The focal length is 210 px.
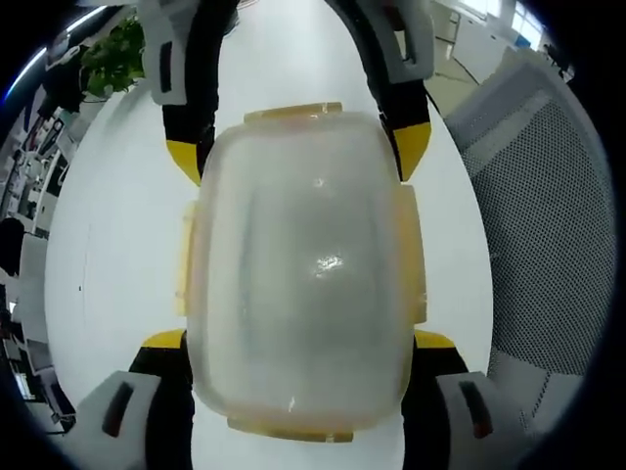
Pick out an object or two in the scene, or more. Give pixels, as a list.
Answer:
- latches (186, 259)
- mesh chair (548, 245)
- clear container (303, 284)

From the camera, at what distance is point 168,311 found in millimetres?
163

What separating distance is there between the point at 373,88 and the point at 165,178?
9.74 inches

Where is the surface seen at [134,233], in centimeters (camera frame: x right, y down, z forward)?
(-22.1, -0.4, 19.6)

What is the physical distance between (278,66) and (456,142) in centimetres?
27.9

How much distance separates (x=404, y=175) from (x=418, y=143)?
2.3 centimetres

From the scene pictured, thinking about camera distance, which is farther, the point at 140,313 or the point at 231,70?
the point at 231,70

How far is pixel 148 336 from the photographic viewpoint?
15.9 cm

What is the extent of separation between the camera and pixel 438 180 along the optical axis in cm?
16.0

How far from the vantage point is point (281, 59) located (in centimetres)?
24.9

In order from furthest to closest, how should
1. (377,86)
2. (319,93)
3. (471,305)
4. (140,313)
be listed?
(319,93)
(140,313)
(471,305)
(377,86)

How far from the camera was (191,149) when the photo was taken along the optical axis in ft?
0.321

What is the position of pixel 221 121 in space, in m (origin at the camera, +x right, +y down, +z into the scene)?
(-0.109, -0.145, 0.218)

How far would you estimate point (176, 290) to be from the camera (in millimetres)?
167

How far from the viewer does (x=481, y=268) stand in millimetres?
134

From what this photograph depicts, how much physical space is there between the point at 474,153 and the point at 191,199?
1.053ft

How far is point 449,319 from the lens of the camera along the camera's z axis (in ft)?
0.422

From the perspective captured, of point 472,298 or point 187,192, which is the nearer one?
point 472,298
